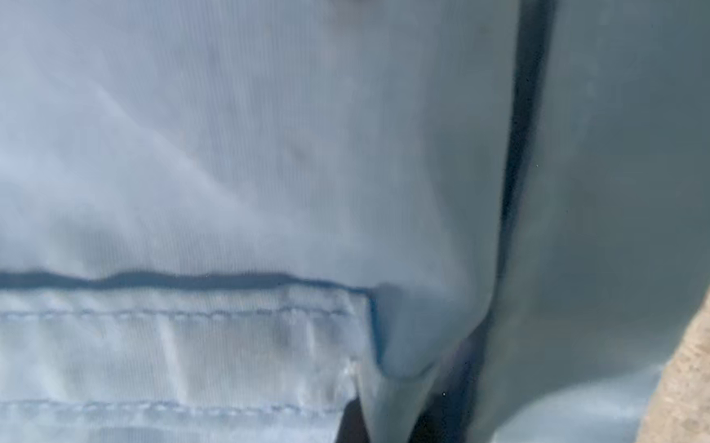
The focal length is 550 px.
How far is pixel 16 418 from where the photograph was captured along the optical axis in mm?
117

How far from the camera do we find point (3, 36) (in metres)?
0.08

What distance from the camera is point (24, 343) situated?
104 millimetres

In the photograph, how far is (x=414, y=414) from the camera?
9.4 cm

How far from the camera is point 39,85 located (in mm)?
79

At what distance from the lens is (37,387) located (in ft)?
0.36

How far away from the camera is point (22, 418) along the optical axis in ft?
0.38

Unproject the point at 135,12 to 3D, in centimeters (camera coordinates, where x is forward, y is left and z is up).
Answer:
(7.3, 3.0, 2.7)

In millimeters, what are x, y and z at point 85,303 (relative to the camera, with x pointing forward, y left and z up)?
(97, 44, -12)

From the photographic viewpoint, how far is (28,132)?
0.275 feet

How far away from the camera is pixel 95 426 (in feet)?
0.38
